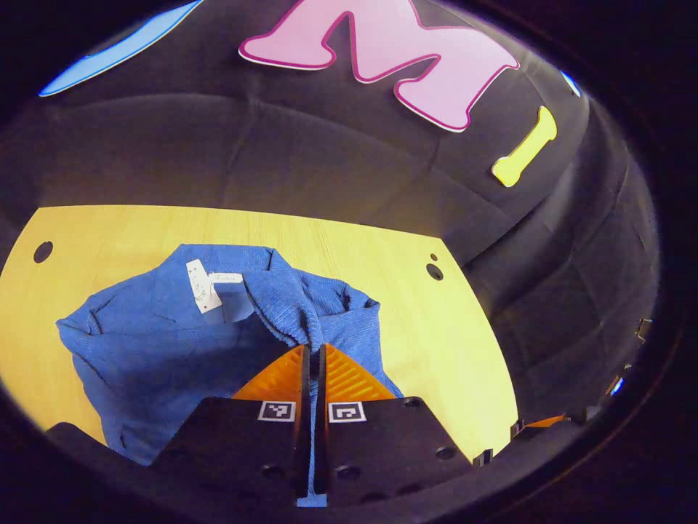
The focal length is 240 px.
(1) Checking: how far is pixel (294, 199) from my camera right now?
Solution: Close to 44 cm.
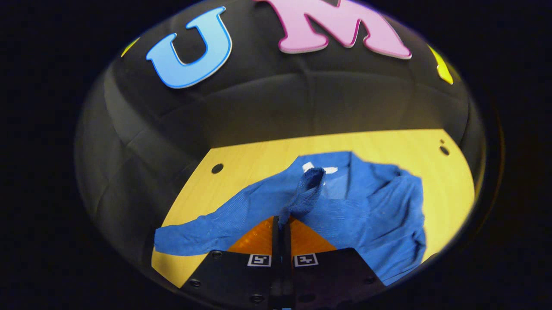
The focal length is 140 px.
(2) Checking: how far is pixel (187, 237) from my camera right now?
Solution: Close to 28 cm.
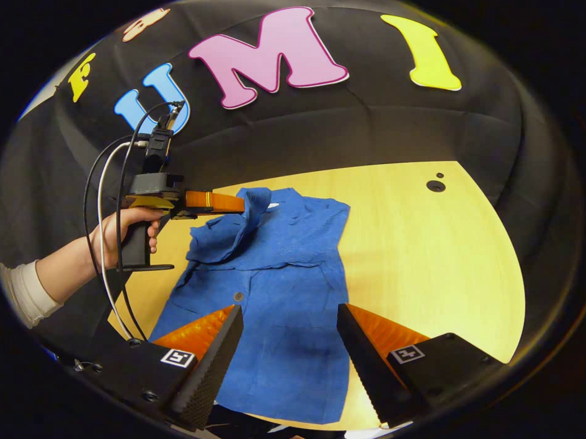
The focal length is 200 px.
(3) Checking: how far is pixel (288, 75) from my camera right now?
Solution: Close to 36 cm.
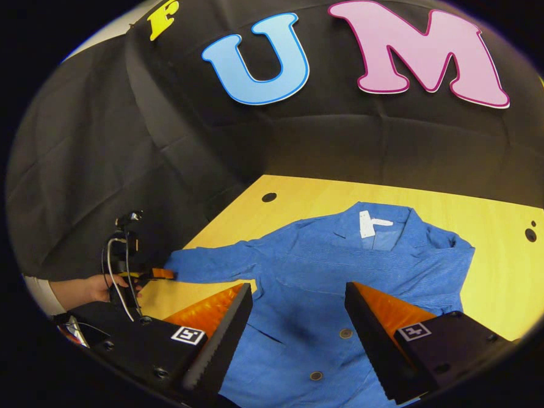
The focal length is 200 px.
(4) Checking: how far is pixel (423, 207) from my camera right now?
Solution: Close to 41 cm.
